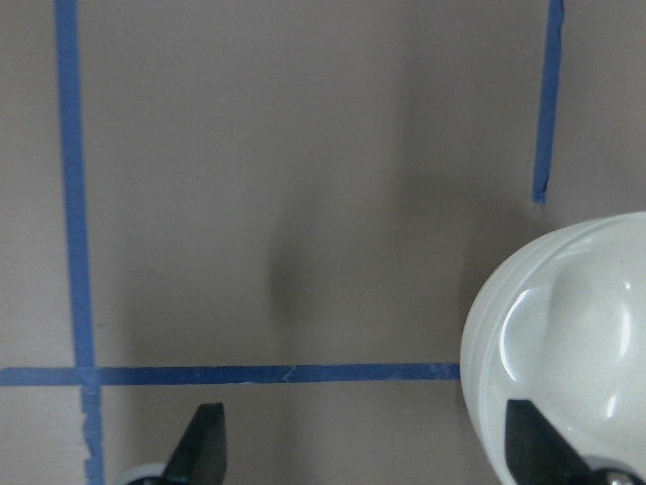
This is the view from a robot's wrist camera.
Operator: Camera-to-spot at pixel [268, 71] range in centimetres?
Robot: 26.0
Operator: depth from camera for the spot at pixel [438, 181]
Report lengths in centimetres.
Robot: 27.8
Operator: Checking: how far is the spot at pixel [469, 102] from my camera right now in centimetres?
Robot: 27.4
Operator: How far does the camera sit from the spot at pixel [117, 315] in centimetres?
Robot: 26.7
Operator: How far does the spot at pixel [61, 417] lie from the point of view of this shot in centimetres?
Robot: 27.1
Operator: What distance is there between the spot at pixel [61, 417] and the spot at pixel [117, 315] in centimetres?
Robot: 7.0
Operator: Estimate depth: the spot at pixel [281, 388]. Report lengths in centimetres.
Robot: 28.3
